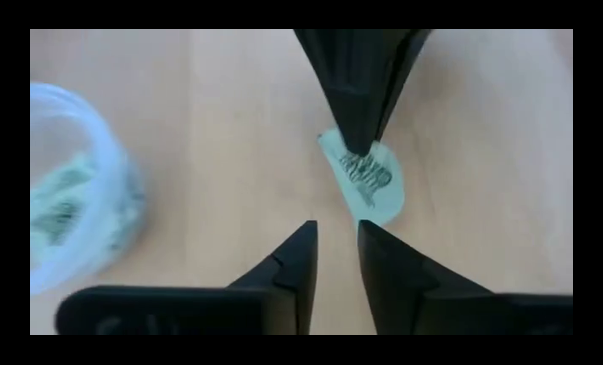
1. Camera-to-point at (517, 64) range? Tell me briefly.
Around 166 mm.
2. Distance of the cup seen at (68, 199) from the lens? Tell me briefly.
Somewhere near 156 mm.
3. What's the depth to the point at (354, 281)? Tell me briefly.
139 mm or so.
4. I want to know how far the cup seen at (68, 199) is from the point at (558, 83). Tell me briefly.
Approximately 292 mm.
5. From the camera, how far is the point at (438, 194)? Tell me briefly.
Roughly 148 mm.
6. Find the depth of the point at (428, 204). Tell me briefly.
The camera is 147 mm from the point at (428, 204).
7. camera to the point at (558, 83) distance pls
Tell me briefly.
Looks like 159 mm.
